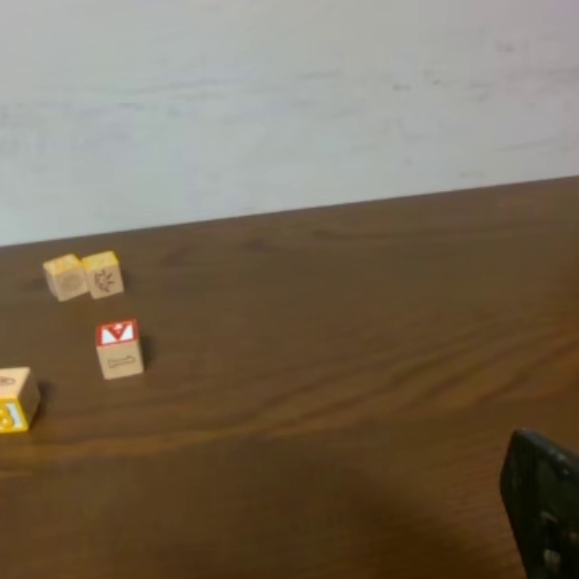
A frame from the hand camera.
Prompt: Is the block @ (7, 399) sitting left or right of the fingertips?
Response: Looks like left.

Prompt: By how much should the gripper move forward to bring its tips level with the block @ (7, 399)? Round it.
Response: It's 20 cm.

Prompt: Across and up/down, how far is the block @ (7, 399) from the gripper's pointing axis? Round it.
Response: You'd move 15 cm left and 13 cm down.

